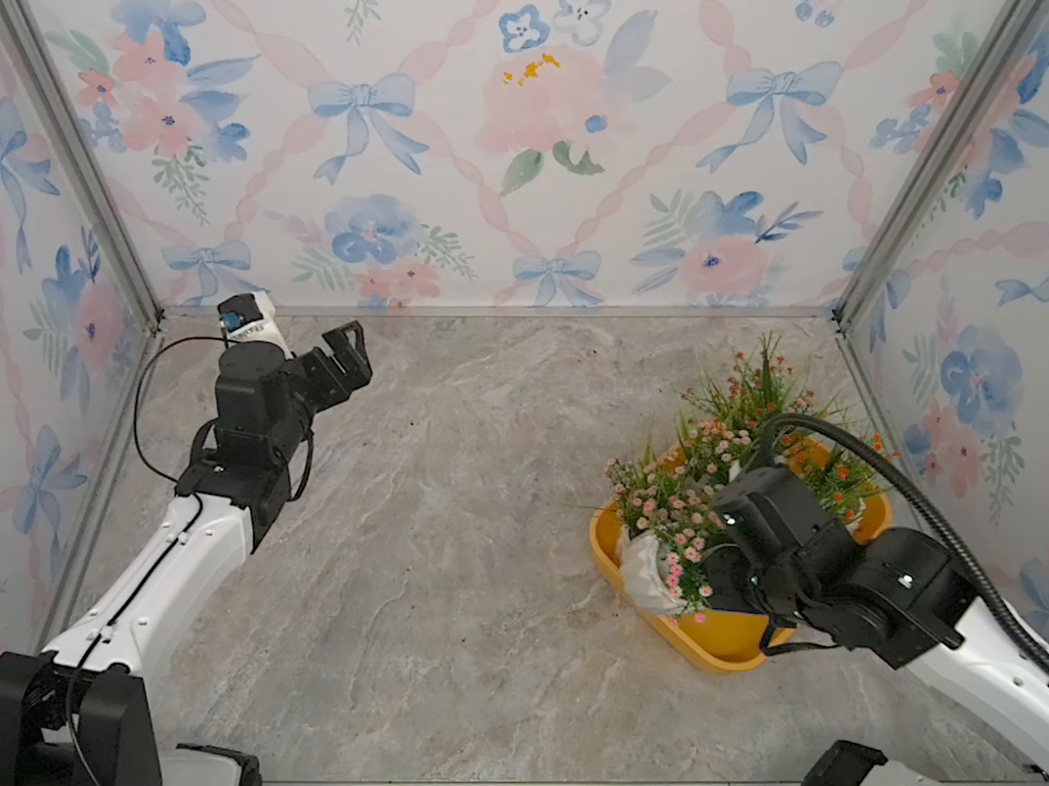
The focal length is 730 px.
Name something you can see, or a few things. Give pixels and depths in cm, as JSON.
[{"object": "potted plant pink flowers", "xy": [683, 470], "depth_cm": 83.9}, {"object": "potted plant pink front", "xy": [660, 551], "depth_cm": 72.8}, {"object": "potted plant orange red flowers", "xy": [848, 487], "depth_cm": 87.4}]
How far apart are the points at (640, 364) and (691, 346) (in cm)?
9.9
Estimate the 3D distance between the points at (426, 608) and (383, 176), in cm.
60.9
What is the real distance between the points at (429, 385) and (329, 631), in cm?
40.1
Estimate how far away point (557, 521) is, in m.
0.986
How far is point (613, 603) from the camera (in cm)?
91.4
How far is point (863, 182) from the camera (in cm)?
107.3
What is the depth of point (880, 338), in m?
1.188
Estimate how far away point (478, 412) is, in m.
1.102
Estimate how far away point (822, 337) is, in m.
1.199
